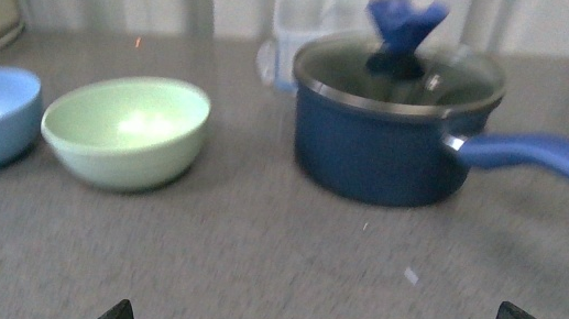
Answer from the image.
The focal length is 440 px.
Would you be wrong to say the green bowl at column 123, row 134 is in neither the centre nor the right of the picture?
no
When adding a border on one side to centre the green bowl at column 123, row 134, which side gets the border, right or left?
left
